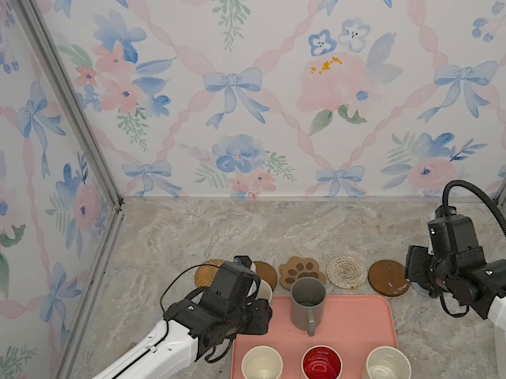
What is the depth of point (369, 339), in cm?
94.0
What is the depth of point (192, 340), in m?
0.556
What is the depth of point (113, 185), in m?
1.206
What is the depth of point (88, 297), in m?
1.067
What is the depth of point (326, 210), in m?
1.209
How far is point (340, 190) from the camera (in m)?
1.249
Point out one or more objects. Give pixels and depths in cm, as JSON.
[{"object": "cork paw print coaster", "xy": [291, 271], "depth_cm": 106.3}, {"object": "scratched round wooden coaster", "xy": [387, 277], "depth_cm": 105.0}, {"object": "grey mug", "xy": [308, 294], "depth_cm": 90.9}, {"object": "red interior mug", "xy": [322, 365], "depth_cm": 88.3}, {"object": "pink plastic tray", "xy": [353, 326], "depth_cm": 95.9}]
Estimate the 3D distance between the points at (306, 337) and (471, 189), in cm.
48.4
